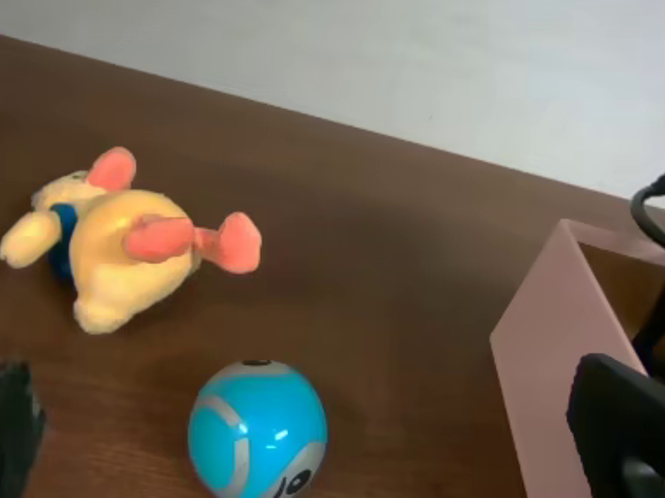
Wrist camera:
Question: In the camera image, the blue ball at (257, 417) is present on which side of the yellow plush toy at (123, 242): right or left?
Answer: right

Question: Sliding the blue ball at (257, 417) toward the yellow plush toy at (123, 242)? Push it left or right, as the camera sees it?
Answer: left

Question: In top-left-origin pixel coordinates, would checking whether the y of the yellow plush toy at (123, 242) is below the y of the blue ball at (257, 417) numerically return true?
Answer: yes

